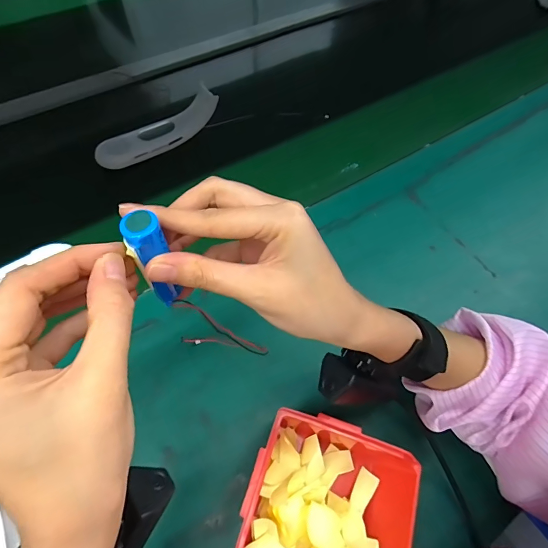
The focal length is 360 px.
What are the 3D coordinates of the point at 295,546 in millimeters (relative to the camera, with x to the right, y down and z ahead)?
(18, 224, 311)

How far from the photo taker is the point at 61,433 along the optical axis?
0.468 feet

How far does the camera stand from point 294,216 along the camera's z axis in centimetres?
19.0

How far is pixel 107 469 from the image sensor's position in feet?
0.501

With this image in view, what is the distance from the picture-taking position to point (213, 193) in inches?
8.20

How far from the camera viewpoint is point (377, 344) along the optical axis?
9.15 inches

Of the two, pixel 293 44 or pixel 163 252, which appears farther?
pixel 293 44

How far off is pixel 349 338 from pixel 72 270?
0.513 feet

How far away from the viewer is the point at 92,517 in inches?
5.84

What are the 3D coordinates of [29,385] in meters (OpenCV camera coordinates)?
(-0.093, 0.042, 0.139)

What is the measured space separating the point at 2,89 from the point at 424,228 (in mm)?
1698

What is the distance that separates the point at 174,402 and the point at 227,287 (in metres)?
0.238

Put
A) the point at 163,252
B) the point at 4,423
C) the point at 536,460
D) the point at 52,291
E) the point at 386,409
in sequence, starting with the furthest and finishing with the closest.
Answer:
the point at 386,409 → the point at 536,460 → the point at 163,252 → the point at 52,291 → the point at 4,423

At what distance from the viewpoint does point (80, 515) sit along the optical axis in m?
0.145

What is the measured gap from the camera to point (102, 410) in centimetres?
15.3

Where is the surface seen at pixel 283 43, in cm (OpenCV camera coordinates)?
(4.9, -118.9, 179.2)

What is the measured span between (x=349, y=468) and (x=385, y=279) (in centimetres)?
23.3

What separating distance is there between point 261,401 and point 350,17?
6.652 feet

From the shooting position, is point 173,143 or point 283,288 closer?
point 283,288

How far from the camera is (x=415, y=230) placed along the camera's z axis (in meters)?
0.499

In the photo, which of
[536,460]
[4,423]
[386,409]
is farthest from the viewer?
[386,409]

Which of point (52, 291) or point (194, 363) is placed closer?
point (52, 291)

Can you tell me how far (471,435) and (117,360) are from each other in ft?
1.032
